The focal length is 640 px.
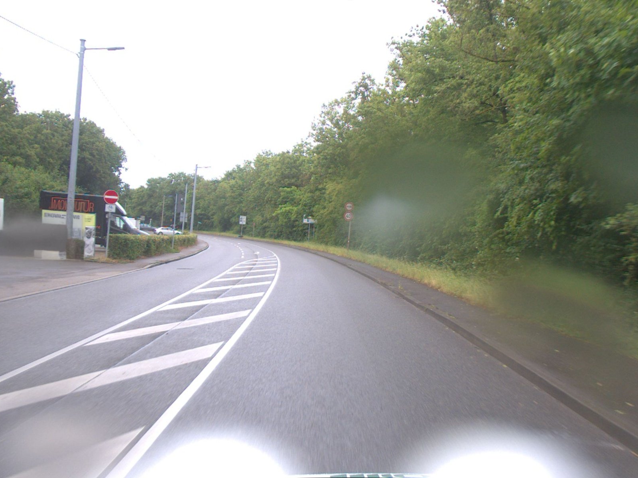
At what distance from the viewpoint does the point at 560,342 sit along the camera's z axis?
29.0ft

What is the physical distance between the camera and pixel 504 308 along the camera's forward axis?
12.7 meters

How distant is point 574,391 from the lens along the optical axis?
6197 millimetres

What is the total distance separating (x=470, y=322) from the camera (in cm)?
1078

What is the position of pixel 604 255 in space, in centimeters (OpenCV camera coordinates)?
(547, 30, 1213)

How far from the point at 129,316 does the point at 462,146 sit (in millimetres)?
17861

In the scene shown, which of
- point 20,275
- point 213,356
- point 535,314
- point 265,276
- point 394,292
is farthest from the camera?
point 265,276

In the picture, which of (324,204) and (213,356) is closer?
(213,356)

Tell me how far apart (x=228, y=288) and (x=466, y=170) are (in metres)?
11.0

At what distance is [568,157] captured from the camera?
10.0 meters

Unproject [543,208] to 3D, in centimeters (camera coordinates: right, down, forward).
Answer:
(474, -61, 1342)

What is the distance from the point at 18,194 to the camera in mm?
60051

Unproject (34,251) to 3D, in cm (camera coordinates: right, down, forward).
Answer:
(-1202, 49, 2778)

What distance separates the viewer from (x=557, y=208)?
13361 mm

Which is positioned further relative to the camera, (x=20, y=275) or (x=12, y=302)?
(x=20, y=275)

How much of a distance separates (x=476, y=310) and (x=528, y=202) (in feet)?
10.9

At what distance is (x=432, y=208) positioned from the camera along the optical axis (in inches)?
1020

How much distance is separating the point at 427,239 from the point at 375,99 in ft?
73.4

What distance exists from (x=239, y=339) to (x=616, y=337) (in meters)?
5.40

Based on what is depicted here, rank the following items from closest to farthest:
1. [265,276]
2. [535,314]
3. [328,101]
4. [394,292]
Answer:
[535,314], [394,292], [265,276], [328,101]

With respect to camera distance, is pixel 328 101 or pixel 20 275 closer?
pixel 20 275

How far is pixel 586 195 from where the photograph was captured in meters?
10.8

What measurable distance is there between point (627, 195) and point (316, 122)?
213 ft
